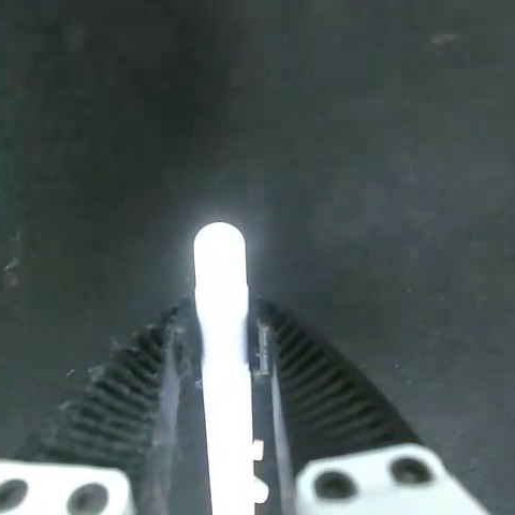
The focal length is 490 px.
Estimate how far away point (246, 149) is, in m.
0.126
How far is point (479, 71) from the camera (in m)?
0.117
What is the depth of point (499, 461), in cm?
16.7
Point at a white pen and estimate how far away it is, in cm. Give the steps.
Location: (219, 269)
Endpoints: (202, 371), (248, 367)
Size in pixels = sqrt((248 - 202)**2 + (371 - 367)**2) = 46 px
Actual size ~ 1.2 cm
Distance from the camera = focal length * actual size / size in pixels = 490 * 1.2 / 46 = 12.8 cm
